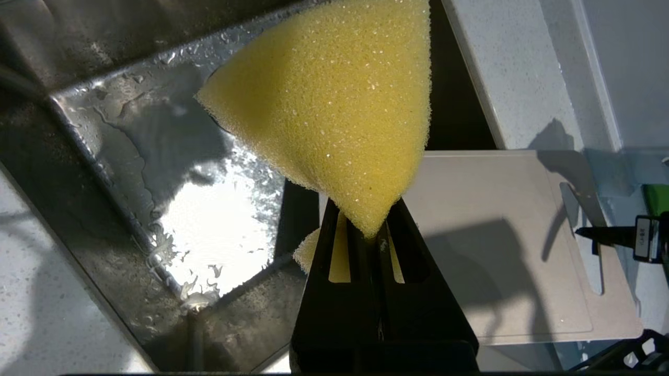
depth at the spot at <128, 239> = 48.4 centimetres.
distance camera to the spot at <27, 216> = 27.3 centimetres.
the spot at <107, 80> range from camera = 49.0 centimetres.
